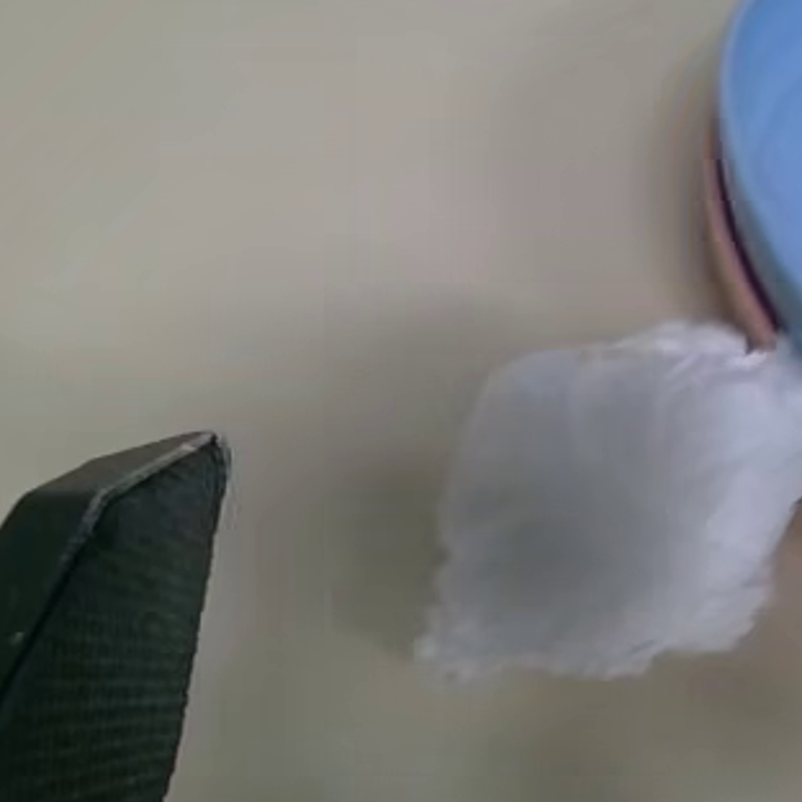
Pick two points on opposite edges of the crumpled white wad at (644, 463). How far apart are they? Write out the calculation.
Physical size ≈ 5.0 cm
Opposite edges: (640, 673), (647, 331)
Size in pixels = √((647 − 640)² + (673 − 331)²) = 342 px
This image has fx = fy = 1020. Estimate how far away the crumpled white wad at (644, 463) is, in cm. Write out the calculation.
Depth = focal length × physical size ÷ size in pixels = 1020 × 5.0 ÷ 342 = 14.9 cm
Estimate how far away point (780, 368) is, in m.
0.154
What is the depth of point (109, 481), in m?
0.080
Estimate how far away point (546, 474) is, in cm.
14.6
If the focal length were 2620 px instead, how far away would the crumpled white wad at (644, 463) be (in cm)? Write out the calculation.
Depth = focal length × physical size ÷ size in pixels = 2620 × 5.0 ÷ 342 = 38.3 cm
